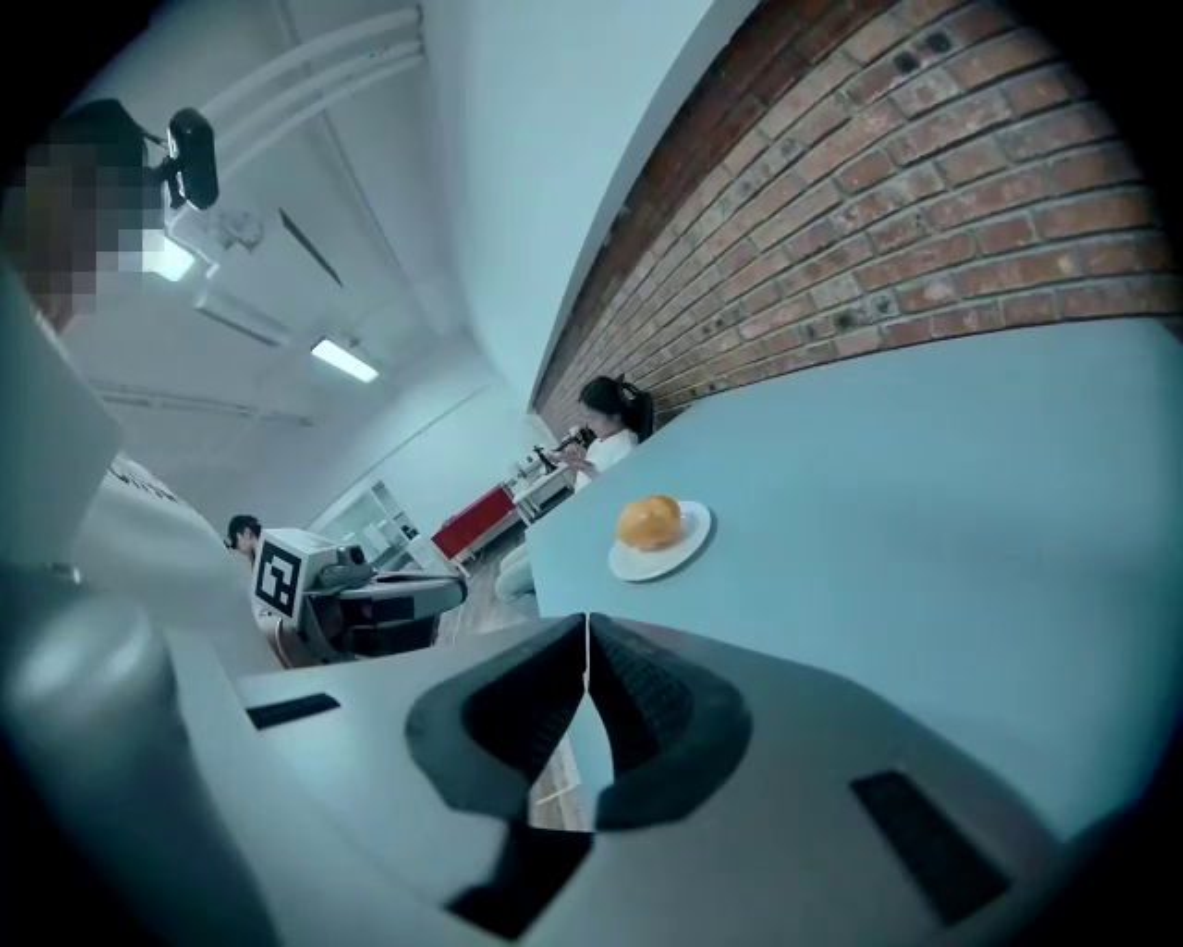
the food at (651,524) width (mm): 77
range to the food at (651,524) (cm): 33
